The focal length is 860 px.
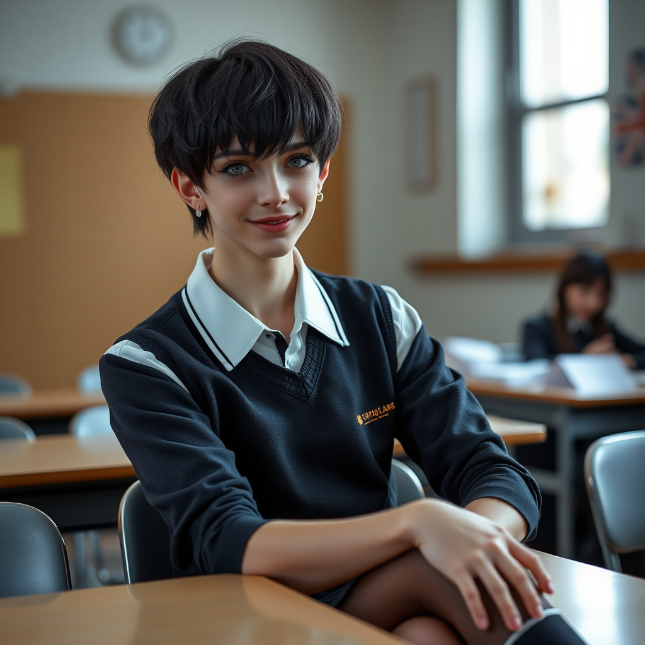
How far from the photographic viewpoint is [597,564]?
2.84 m

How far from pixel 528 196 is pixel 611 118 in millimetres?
843

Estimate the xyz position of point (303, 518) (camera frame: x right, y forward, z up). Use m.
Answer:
(-0.03, 1.15, -0.26)

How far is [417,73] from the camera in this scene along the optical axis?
532cm

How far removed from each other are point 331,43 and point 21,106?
1.93m

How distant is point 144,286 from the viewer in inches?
198

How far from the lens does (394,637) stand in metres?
0.74

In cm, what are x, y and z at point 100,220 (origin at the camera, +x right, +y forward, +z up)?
(-127, 494, 58)

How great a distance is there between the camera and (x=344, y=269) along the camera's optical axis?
5551 mm

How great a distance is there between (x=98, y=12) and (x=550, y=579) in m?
4.70

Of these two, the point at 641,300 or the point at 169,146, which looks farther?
the point at 641,300

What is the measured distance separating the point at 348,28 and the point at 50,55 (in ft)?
6.06

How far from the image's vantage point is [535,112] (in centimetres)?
486

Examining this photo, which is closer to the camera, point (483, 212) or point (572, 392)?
point (572, 392)

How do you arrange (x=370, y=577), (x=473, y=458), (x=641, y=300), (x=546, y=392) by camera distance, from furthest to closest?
(x=641, y=300), (x=546, y=392), (x=473, y=458), (x=370, y=577)

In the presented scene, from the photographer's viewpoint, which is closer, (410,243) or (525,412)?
(525,412)

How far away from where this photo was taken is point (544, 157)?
4.82m

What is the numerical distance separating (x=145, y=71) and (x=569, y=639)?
15.4ft

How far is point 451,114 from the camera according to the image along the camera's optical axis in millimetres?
5035

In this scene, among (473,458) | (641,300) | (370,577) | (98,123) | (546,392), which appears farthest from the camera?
(98,123)

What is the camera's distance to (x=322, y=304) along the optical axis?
1.30m

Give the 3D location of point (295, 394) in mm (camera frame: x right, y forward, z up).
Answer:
(-37, 1180, -99)

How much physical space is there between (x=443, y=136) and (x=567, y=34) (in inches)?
35.3
